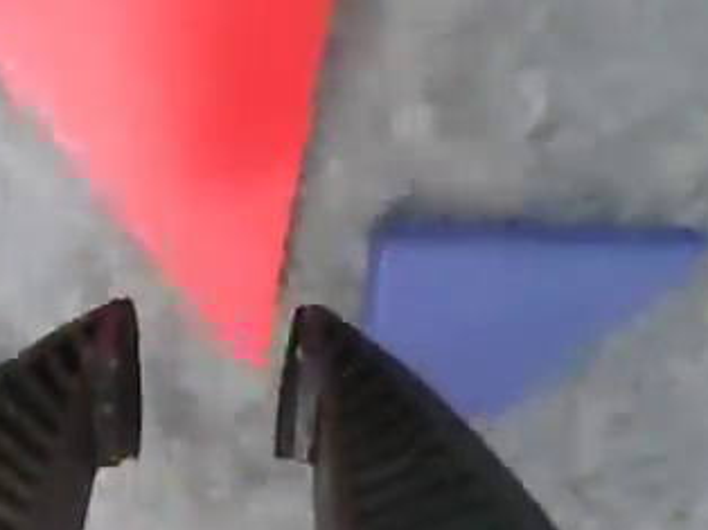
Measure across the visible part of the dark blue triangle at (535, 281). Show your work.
True span ≈ 2.7 cm
Opposite edges: (532, 389), (538, 222)
Span in the image = √((538 − 532)² + (389 − 222)²) = 167 px
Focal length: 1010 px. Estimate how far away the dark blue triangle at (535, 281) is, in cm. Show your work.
Distance from the camera = focal length × true span / span in the image = 1010 × 2.7 / 167 = 16.3 cm
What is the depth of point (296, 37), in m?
0.139
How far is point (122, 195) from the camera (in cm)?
14.9
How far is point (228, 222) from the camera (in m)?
0.150
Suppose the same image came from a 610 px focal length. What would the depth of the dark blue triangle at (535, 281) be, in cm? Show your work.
Distance from the camera = focal length × true span / span in the image = 610 × 2.7 / 167 = 9.9 cm
